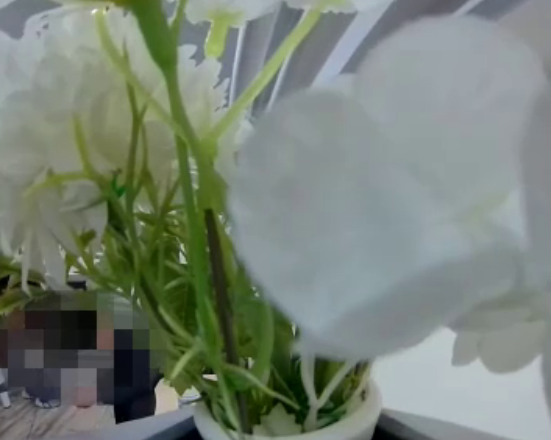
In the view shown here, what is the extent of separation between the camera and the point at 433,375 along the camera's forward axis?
0.726 metres

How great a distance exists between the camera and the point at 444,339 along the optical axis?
0.730 meters

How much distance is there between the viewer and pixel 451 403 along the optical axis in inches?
23.43

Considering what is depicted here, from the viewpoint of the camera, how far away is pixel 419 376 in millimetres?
794

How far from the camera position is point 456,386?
23.86 inches

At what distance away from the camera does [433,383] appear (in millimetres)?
713

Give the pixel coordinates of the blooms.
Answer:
(108,152)

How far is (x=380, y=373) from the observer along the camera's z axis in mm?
1044
